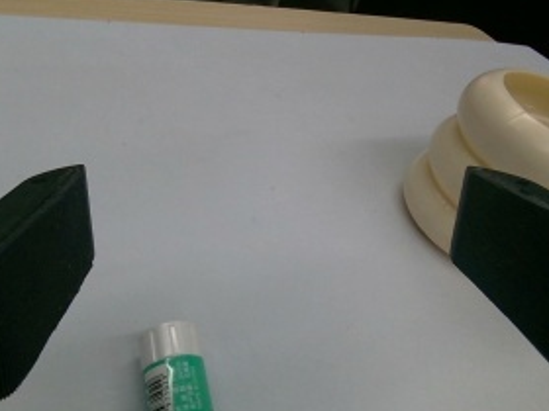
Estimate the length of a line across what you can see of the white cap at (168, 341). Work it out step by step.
Actual size: about 2.2 cm
Edge pixels: (141, 348), (197, 335)
Apparent size = sqrt((197 - 141)^2 + (348 - 335)^2) = 57 px
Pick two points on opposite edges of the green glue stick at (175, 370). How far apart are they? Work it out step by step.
Actual size: about 2.2 cm
Edge pixels: (144, 374), (203, 367)
Apparent size = sqrt((203 - 144)^2 + (374 - 367)^2) = 59 px
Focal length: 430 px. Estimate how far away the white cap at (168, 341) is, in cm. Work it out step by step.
Distance from the camera = focal length * actual size / apparent size = 430 * 2.2 / 57 = 16.6 cm
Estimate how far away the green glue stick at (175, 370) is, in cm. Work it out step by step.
Distance from the camera = focal length * actual size / apparent size = 430 * 2.2 / 59 = 16.0 cm
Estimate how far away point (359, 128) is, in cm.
35.1
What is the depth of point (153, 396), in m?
0.154
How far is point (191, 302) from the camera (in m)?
0.206
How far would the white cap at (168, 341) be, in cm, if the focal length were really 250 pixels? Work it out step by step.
Distance from the camera = focal length * actual size / apparent size = 250 * 2.2 / 57 = 9.6 cm
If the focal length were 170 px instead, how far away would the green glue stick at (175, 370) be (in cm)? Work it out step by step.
Distance from the camera = focal length * actual size / apparent size = 170 * 2.2 / 59 = 6.3 cm
